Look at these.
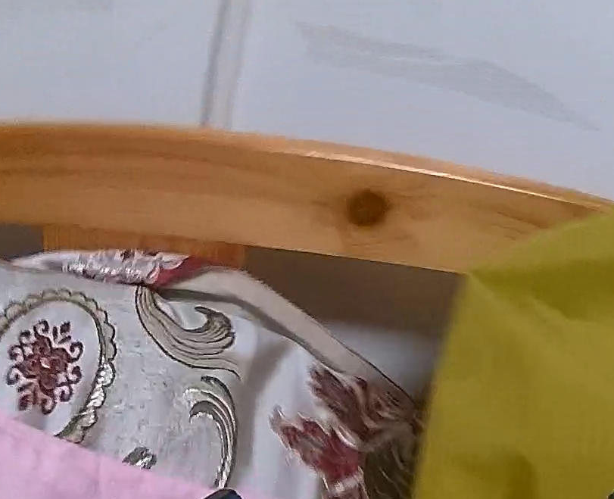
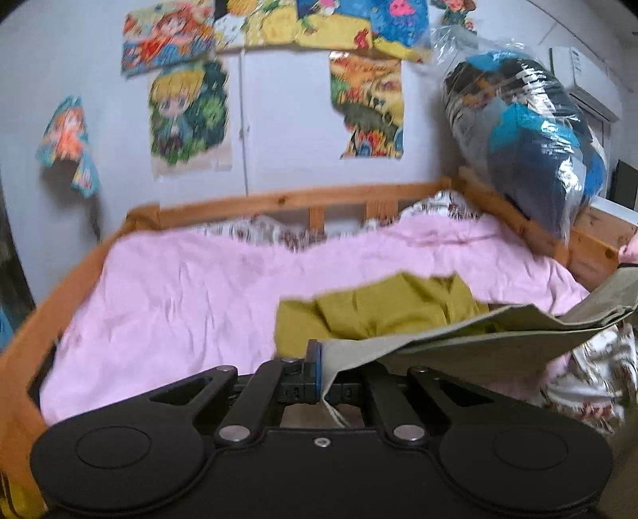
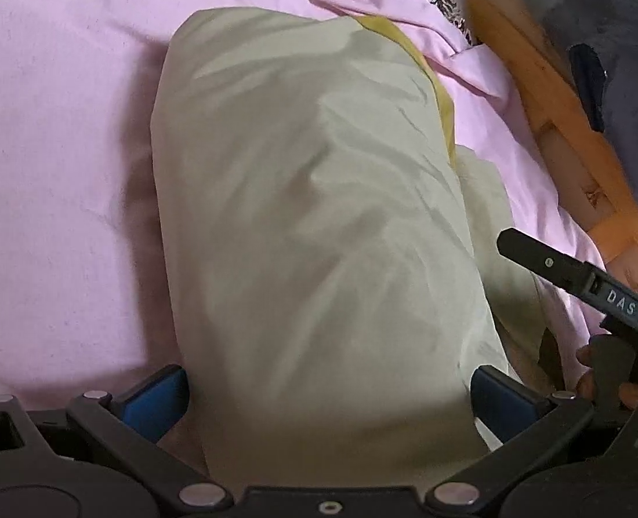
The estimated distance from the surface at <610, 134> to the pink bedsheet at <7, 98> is 50.1 centimetres.
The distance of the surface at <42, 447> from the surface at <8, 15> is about 20.7 centimetres.
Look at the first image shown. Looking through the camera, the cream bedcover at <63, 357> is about 22.2 centimetres away.
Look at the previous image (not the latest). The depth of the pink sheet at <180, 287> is 52.6 centimetres.
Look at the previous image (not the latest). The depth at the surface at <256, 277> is 68.8 centimetres.
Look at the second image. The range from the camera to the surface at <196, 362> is 41.5 centimetres.
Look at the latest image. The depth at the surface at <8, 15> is 14.9 centimetres.
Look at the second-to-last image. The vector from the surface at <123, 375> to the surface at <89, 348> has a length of 8.7 centimetres.
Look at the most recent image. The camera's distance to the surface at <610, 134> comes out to 36.8 centimetres.
